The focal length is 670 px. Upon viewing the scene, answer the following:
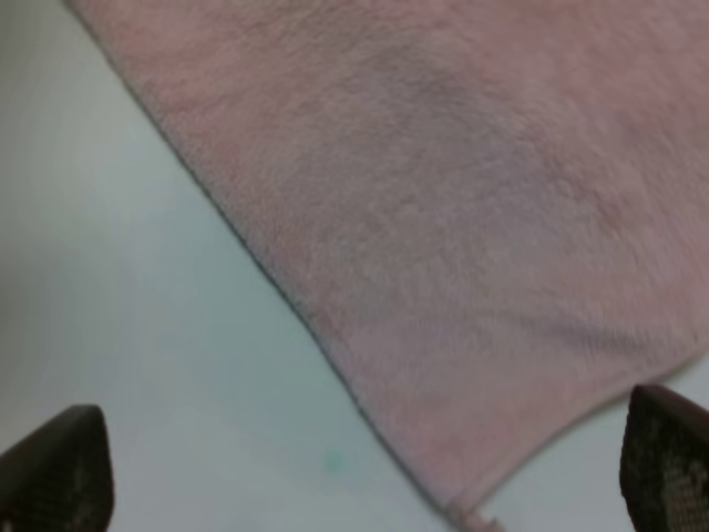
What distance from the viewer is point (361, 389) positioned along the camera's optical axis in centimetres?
27.1

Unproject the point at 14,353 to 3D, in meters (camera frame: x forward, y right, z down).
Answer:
(0.260, -0.130, 0.033)

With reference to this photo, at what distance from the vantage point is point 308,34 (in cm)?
24.9

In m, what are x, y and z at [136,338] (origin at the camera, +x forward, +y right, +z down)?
(0.264, -0.086, 0.028)

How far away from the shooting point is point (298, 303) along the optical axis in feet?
0.86

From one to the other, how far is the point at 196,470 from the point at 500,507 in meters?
0.12

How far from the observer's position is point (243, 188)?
254mm

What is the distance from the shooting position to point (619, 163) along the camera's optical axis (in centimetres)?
27.8

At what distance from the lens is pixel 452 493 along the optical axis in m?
0.28

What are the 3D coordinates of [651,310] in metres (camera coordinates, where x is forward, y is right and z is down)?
(0.279, 0.121, 0.018)

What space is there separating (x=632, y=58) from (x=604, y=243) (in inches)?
3.01

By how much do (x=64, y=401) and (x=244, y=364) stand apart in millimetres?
69

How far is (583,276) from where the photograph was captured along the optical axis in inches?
10.79

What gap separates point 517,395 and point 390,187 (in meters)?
0.10

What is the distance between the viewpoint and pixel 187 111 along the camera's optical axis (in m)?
0.25

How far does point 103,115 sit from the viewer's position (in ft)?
0.85

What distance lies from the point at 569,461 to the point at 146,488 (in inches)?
6.78

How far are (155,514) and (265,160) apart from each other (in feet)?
0.48
